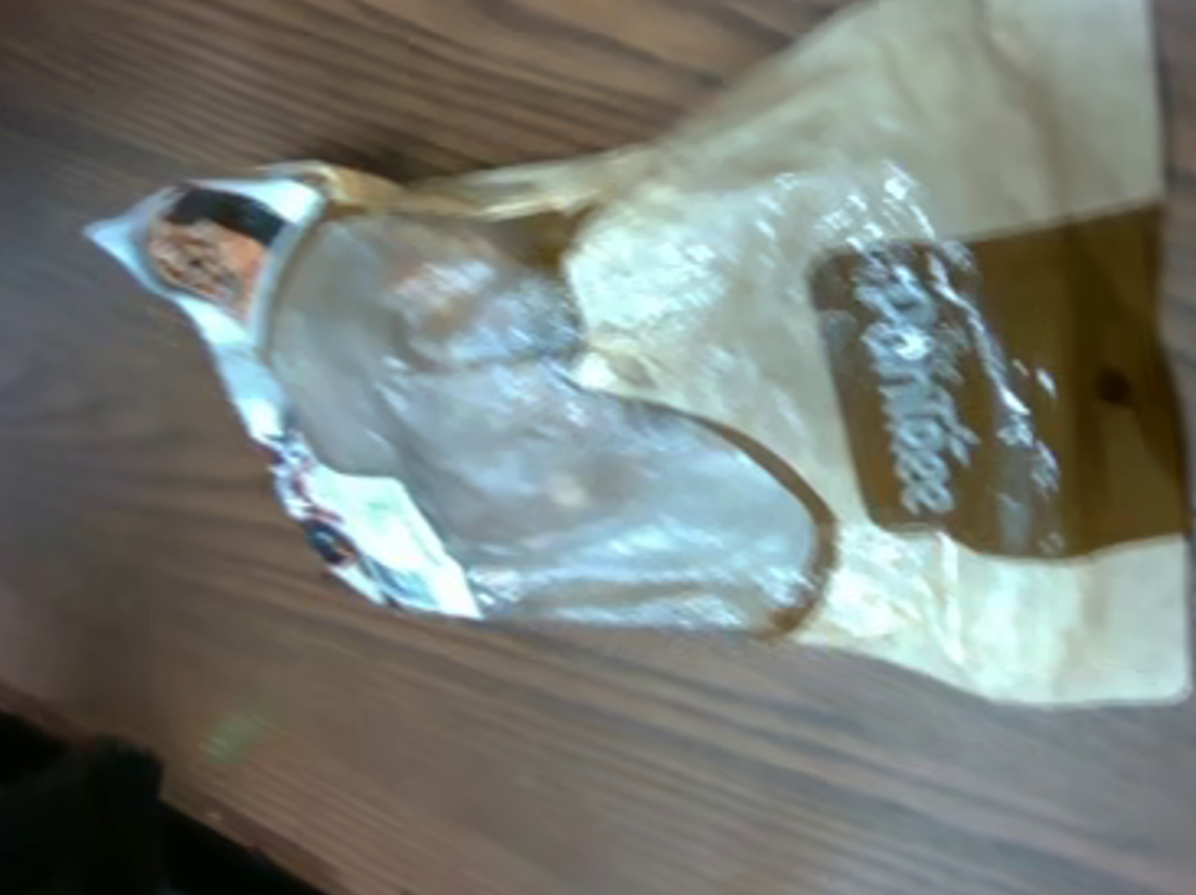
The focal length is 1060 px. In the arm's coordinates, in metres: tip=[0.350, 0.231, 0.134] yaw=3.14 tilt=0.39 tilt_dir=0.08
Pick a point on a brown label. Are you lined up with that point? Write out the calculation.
Brown label: at (1001, 377)
Spot straight below the gripper: (966, 329)
Offset right in the picture ≈ 0.007 m
Offset up in the picture ≈ -0.009 m
Picture right, in the arm's axes = (cos(yaw), sin(yaw)) = (cos(3.14), sin(3.14)) = (-1.000, 0.002)
Picture up, in the arm's axes = (-sin(yaw), cos(yaw)) = (-0.002, -1.000)
Move = offset right * picture right + offset up * picture up = 0.007 * (-1.000, 0.002) + (-0.009) * (-0.002, -1.000) = (-0.007, 0.009) m
Goal = tip + move = (0.350, 0.231) + (-0.007, 0.009) = (0.343, 0.240) m
Length of the move = sqrt((-0.007)^2 + 0.009^2) = 0.011 m
Lined up (within 0.02 m)? 0.011 < 0.02, so yes
